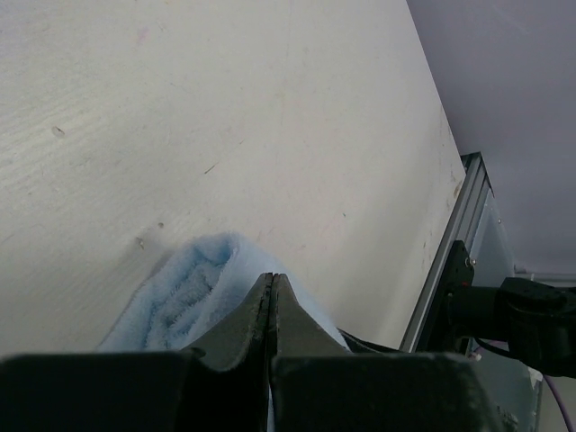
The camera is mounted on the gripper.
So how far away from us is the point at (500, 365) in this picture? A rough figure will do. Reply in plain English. Depth: 60 centimetres.
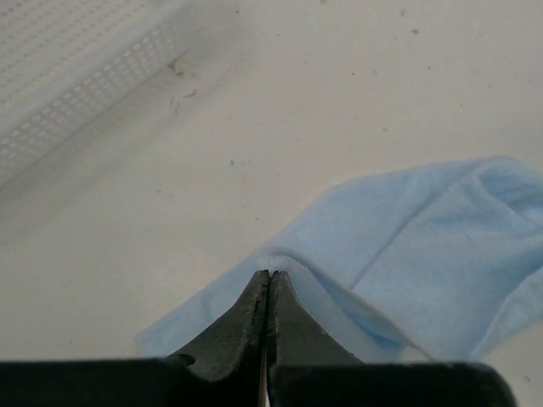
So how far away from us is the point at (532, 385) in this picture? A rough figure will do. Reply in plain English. Depth: 33 centimetres.
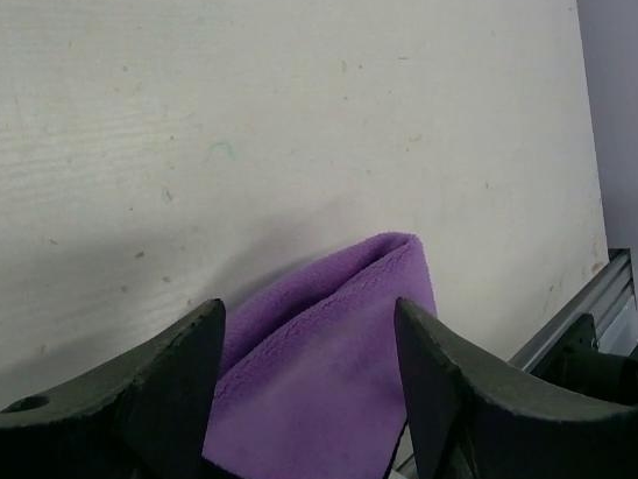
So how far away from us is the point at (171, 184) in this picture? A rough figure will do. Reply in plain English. Depth: 21 centimetres.
